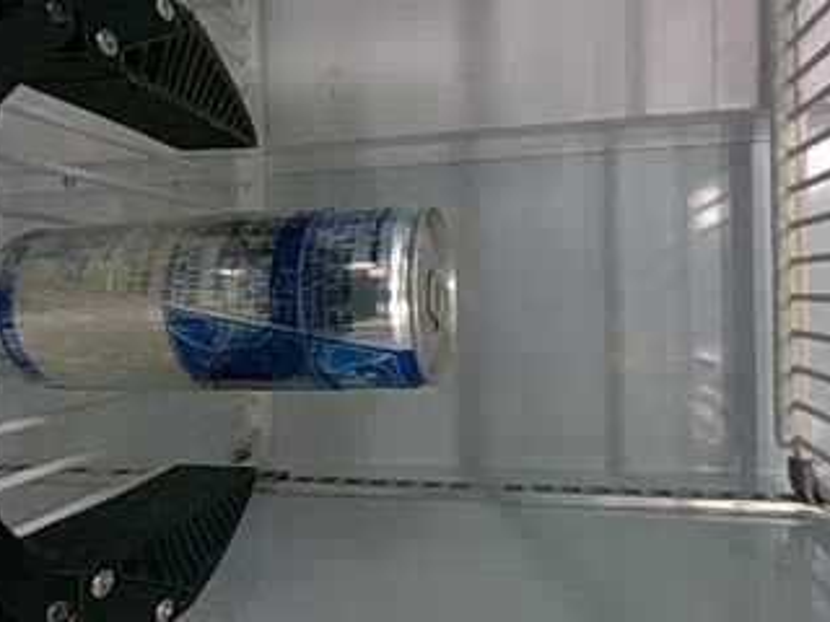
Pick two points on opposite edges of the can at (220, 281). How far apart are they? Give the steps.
Real size ~ 4.8 cm
Edge pixels: (218, 216), (224, 387)
Size in the image = sqrt((224 - 218)**2 + (387 - 216)**2) = 171 px
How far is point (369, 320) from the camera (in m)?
0.139
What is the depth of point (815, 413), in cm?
24.2
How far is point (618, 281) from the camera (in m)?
0.300
